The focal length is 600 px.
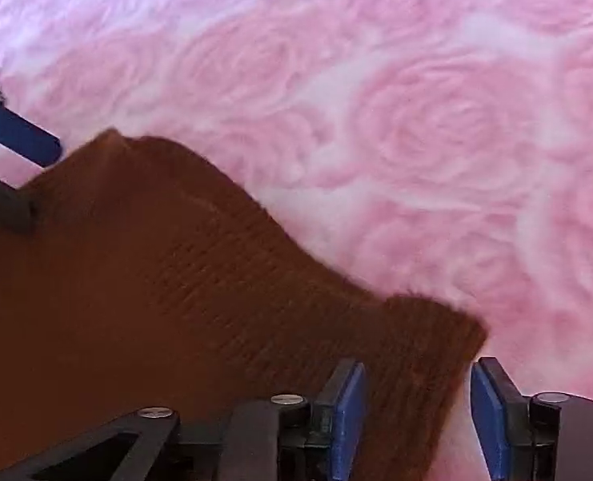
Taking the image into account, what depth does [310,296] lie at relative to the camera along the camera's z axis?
0.759ft

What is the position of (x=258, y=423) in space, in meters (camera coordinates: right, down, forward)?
(-0.007, 0.029, 0.092)

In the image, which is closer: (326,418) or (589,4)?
(326,418)

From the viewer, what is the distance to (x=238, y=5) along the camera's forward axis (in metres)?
0.459

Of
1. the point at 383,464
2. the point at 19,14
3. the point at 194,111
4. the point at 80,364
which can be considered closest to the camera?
the point at 383,464

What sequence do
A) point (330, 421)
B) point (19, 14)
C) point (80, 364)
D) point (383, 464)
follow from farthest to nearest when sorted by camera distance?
point (19, 14)
point (80, 364)
point (383, 464)
point (330, 421)

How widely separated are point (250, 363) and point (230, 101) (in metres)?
0.208

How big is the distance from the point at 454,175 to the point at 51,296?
0.682 ft

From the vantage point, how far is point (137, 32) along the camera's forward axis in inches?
18.22

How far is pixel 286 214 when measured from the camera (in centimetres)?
30.4

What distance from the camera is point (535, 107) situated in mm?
324

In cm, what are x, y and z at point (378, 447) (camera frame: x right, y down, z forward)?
(2.5, 6.9, 18.9)

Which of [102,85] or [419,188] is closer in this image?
[419,188]

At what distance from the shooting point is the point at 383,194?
30.1cm

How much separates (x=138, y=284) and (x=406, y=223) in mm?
129

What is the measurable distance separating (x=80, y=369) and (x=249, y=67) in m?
0.243

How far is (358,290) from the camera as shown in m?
0.235

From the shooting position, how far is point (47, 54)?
471mm

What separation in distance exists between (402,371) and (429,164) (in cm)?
14.0

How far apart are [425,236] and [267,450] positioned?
8.20 inches

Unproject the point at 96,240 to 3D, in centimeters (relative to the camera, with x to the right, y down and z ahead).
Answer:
(-9.7, 0.0, 27.8)

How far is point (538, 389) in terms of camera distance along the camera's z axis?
0.217m

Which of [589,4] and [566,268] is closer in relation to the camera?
[566,268]
